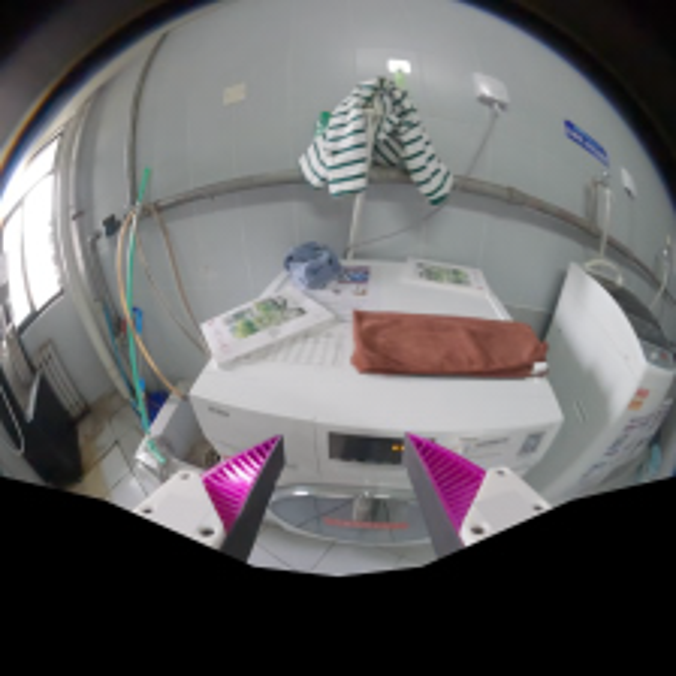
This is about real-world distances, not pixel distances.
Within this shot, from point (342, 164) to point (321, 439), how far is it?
19.83 inches

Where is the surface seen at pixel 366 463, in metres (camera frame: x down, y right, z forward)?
(0.192, 0.043, 0.369)

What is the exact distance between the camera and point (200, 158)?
2.006ft

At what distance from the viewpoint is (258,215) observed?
0.733 metres

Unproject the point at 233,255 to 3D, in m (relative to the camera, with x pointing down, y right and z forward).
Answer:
(-0.281, -0.357, 0.823)

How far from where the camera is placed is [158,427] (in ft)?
3.678

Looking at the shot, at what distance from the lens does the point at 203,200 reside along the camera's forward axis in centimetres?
71.9

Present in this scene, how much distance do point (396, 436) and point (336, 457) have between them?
0.107 metres

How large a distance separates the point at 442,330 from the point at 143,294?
1274 millimetres

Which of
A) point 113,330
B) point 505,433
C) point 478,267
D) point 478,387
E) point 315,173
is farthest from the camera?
point 113,330

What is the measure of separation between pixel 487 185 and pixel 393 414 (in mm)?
578

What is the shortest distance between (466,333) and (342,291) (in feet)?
0.992

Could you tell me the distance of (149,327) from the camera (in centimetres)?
112.8

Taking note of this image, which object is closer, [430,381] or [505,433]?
[505,433]

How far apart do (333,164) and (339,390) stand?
44.7 centimetres

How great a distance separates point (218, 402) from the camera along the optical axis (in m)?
0.353

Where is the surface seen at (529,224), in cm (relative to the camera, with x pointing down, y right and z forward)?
(-33.5, 57.0, 57.3)

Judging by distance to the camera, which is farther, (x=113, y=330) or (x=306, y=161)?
(x=113, y=330)

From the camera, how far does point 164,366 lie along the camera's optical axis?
1.288 metres

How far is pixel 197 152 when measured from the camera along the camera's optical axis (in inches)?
23.52

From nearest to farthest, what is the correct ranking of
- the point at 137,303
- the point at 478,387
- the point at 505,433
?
the point at 505,433 → the point at 478,387 → the point at 137,303

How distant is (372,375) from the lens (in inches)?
15.48

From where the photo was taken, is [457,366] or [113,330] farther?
[113,330]
